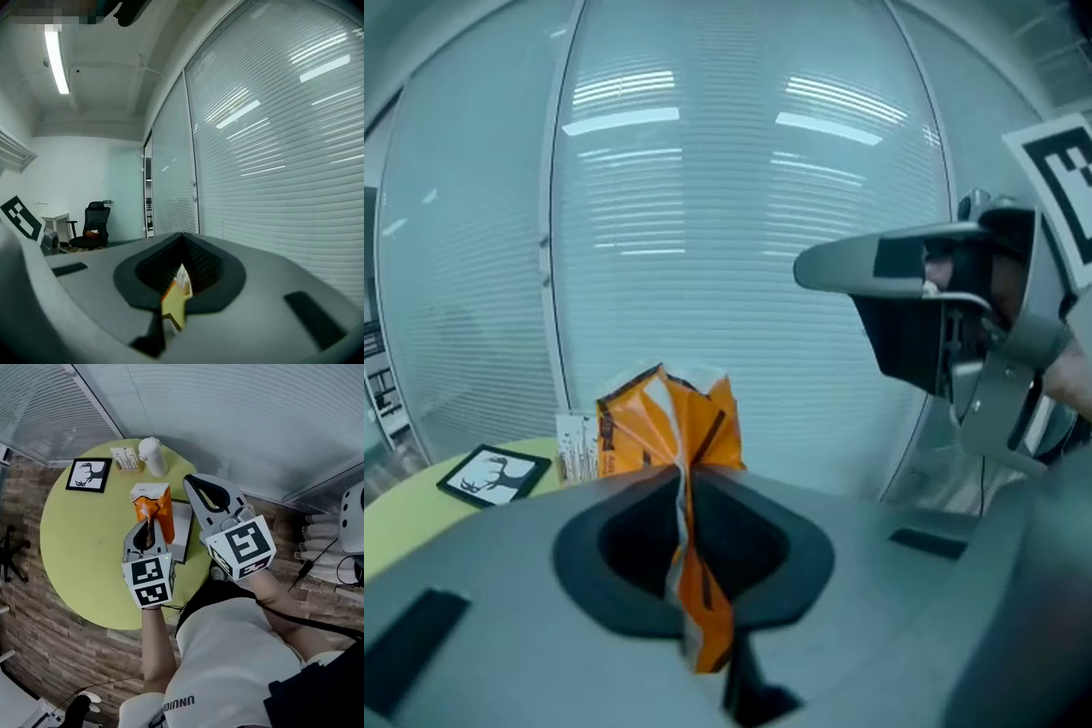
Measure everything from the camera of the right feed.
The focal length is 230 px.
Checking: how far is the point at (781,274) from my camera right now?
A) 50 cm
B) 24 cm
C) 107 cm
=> A)
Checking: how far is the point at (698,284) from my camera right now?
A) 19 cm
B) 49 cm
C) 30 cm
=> B)
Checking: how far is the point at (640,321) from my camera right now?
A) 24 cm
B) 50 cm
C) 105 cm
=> B)
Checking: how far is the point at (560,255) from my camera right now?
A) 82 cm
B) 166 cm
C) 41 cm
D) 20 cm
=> C)
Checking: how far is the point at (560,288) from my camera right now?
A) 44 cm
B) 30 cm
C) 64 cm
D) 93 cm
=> A)
